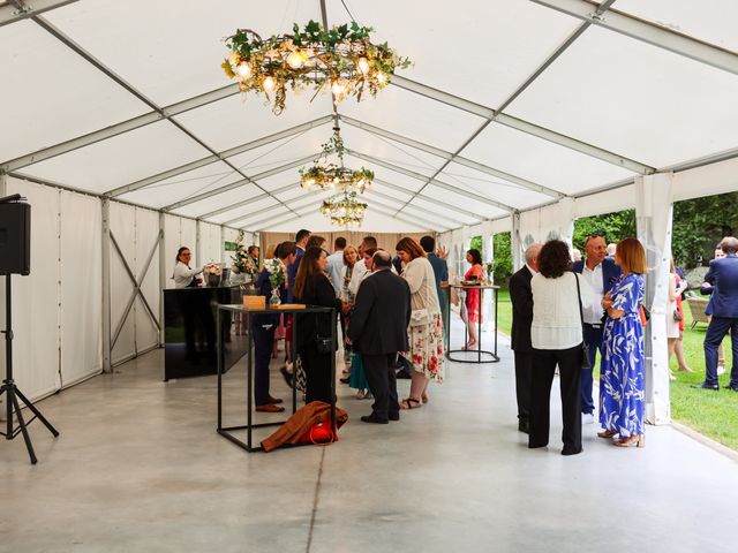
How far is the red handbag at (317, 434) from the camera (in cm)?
509.0
